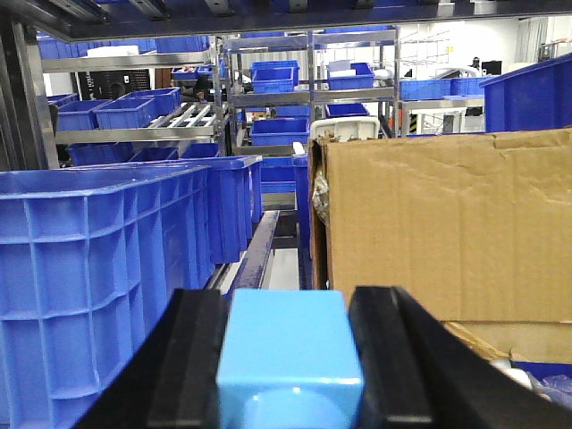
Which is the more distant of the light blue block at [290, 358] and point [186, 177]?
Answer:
point [186, 177]
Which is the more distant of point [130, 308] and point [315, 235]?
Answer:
point [315, 235]
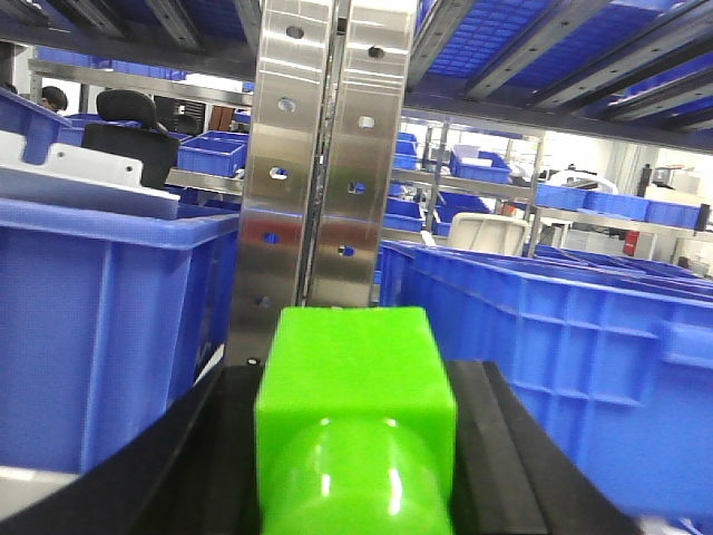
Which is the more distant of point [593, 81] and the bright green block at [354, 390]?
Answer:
point [593, 81]
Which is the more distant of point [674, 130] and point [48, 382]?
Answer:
point [674, 130]
